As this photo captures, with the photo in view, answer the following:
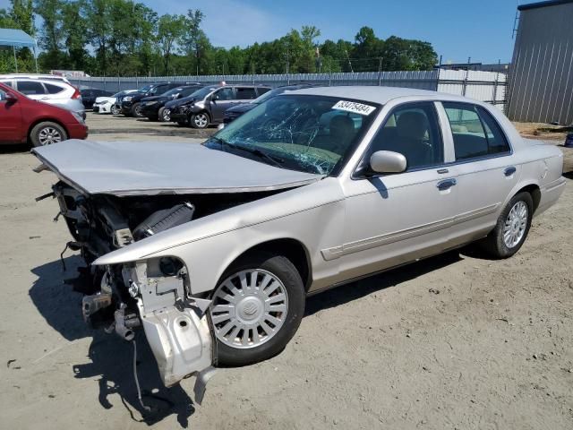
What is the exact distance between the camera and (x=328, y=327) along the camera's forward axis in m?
3.71

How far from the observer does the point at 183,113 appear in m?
18.2

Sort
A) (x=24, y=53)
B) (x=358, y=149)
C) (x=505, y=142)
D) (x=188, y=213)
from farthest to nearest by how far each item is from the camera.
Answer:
(x=24, y=53), (x=505, y=142), (x=358, y=149), (x=188, y=213)

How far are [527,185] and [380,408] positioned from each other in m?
3.21

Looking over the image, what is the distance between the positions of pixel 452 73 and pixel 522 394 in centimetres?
1879

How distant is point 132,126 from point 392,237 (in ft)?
53.6

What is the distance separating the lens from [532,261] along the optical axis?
5.22 m

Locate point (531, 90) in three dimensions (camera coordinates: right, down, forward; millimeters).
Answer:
(10656, -5435, 21688)

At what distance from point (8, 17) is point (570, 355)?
80.6m

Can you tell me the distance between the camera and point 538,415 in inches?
112

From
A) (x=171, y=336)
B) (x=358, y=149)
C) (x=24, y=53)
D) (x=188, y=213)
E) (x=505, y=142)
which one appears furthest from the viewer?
(x=24, y=53)

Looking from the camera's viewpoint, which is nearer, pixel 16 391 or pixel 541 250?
pixel 16 391

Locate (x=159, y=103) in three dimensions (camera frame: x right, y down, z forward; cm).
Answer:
(-531, -468, 2091)

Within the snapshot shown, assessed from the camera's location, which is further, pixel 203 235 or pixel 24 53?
pixel 24 53

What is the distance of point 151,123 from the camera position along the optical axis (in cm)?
2038

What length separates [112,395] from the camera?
2869 mm

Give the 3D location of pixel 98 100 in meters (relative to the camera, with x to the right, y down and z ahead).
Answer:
(-9.54, -5.78, 25.22)

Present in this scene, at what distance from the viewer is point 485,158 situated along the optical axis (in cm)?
455

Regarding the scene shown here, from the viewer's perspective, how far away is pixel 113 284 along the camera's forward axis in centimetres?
280

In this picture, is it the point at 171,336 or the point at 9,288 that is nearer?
the point at 171,336

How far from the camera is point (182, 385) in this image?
2982 mm

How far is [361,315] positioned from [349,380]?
875 mm

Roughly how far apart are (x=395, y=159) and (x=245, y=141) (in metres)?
1.34
